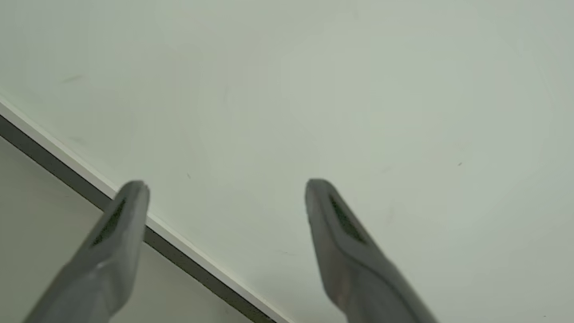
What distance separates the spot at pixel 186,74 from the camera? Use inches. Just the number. 25.5
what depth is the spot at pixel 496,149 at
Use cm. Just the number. 78.9
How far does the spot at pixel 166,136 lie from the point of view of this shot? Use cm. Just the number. 70.0
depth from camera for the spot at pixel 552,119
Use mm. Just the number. 768
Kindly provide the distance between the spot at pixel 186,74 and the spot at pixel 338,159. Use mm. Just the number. 327
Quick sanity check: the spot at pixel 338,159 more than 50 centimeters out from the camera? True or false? True
